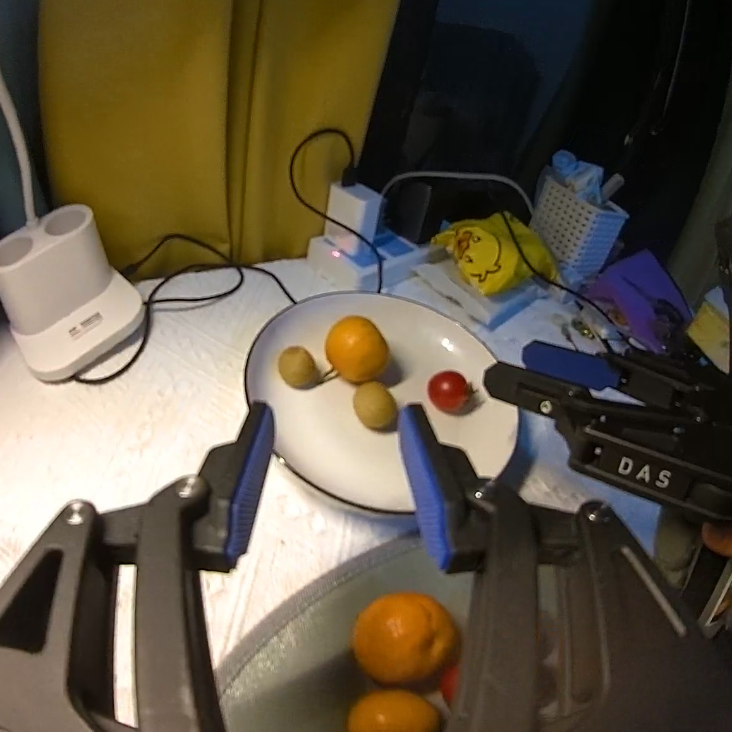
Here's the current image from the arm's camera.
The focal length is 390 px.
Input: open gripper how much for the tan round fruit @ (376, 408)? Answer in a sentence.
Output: In reality, the tan round fruit @ (376, 408) is 2 centimetres wide.
